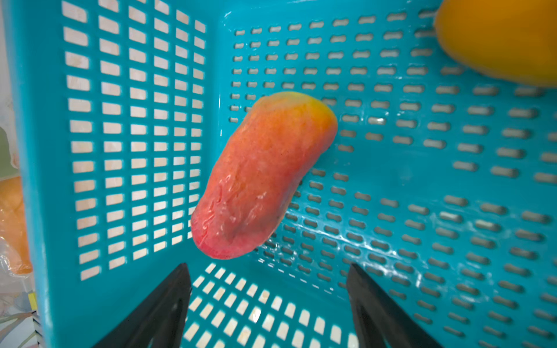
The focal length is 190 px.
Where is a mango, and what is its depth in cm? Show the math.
Position in the image: (261, 174)
Edge pixels: (206, 254), (309, 96)
Size in pixels = √((309 − 206)² + (254 − 96)²) = 189 px
True size ≈ 9.5 cm
Depth = focal length × true size ÷ size in pixels = 190 × 9.5 ÷ 189 = 9.6 cm
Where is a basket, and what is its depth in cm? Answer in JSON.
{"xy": [45, 151], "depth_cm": 9.8}
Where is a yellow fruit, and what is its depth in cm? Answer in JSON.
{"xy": [496, 42], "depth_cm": 7.5}
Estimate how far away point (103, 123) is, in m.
0.11
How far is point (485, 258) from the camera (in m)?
0.10
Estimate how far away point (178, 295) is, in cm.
7.6
